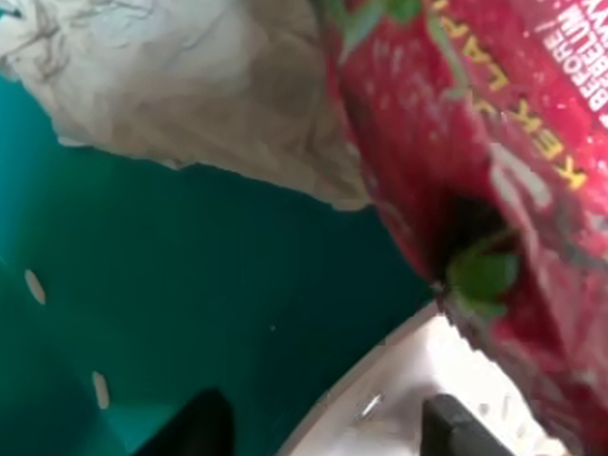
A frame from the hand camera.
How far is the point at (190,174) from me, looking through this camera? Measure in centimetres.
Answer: 9.7cm.
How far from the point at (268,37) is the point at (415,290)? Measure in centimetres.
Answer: 4.7cm.
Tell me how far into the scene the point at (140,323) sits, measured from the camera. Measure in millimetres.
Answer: 105mm.
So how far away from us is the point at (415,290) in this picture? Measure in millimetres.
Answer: 98mm.
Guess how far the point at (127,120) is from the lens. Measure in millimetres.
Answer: 83mm.
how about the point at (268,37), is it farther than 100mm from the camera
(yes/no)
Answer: No.
